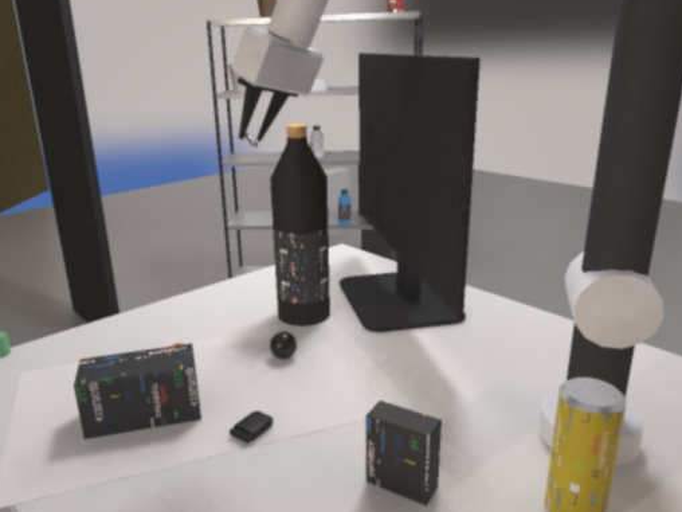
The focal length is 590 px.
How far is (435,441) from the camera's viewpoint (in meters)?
0.57

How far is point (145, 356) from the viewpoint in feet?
2.31

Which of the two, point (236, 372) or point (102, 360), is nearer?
point (102, 360)

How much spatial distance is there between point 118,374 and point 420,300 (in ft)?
1.72

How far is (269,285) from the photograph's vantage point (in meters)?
1.10

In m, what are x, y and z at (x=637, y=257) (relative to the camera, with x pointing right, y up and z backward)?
(0.277, -0.001, -0.573)

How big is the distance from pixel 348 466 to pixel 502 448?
17.4 centimetres

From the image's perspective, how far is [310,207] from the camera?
2.889 ft

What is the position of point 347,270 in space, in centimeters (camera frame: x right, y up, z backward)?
(1.1, -2.9, -117.2)

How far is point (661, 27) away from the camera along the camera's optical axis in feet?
1.66

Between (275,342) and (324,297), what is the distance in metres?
0.15

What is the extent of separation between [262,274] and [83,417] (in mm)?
537

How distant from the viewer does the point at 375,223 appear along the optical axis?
3.668 feet

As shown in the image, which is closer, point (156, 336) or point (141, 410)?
point (141, 410)

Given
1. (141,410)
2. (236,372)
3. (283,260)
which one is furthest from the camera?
(283,260)

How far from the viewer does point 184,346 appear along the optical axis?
2.394 ft

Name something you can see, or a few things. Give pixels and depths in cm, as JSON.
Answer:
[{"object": "plug", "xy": [251, 426], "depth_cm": 67.5}, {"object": "bottle", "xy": [301, 233], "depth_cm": 89.0}, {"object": "box", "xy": [137, 390], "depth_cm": 66.9}]

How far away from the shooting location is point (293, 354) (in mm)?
836
